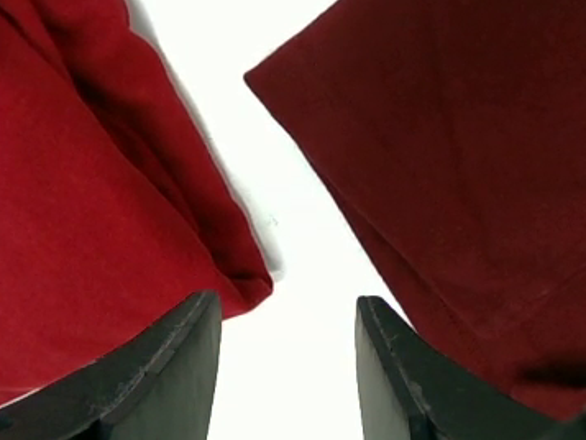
Question: Compare the depth of the point at (x=379, y=342) and the point at (x=324, y=219); which is closer to the camera?
Answer: The point at (x=379, y=342).

Question: Tell me how far into the scene the point at (x=71, y=309) sits, measured from the camera.
Answer: 21cm.

Question: Estimate how far from the lens the point at (x=196, y=421) is.
Answer: 12cm.

Question: How far away from the viewer does the point at (x=347, y=324) sit?
Answer: 24cm.

Question: How far is the point at (x=297, y=256) from me, looking through this camera?
Answer: 24cm.

Question: What distance separates the point at (x=347, y=324) from the point at (x=379, y=342)?
Answer: 14cm.

Question: How distant is the point at (x=324, y=219) from the point at (x=297, y=256)?
Answer: 2cm.

